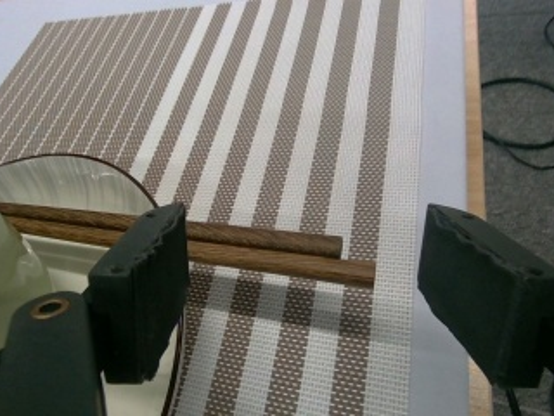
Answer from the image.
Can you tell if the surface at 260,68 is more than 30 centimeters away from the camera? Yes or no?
no
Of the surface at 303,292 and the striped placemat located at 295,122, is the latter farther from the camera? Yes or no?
yes
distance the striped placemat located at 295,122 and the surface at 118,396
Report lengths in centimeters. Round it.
15
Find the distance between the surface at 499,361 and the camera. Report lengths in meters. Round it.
0.07
